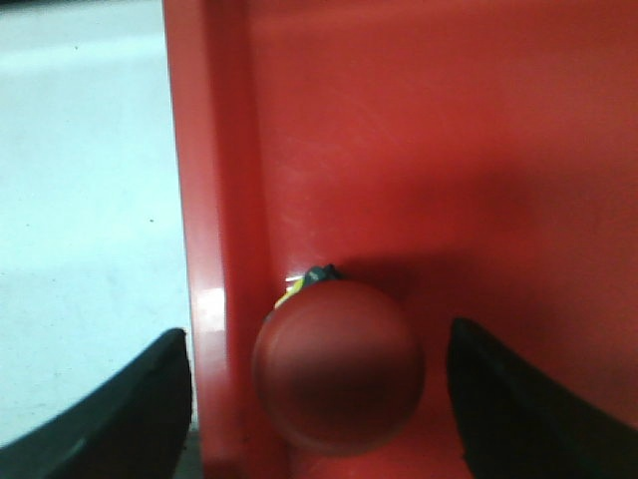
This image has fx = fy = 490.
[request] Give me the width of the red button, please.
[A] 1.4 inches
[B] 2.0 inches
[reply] A
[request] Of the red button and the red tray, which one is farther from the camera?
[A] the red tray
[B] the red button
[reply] A
